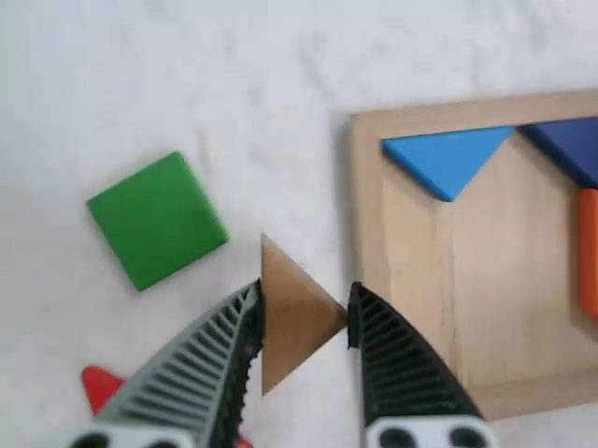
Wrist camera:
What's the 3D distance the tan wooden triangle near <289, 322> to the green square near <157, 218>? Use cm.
6.2 centimeters.
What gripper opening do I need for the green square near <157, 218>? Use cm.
3.7 centimeters.
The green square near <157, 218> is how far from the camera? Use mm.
144 millimeters.
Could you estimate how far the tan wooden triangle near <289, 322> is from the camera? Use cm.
11.2 centimeters.
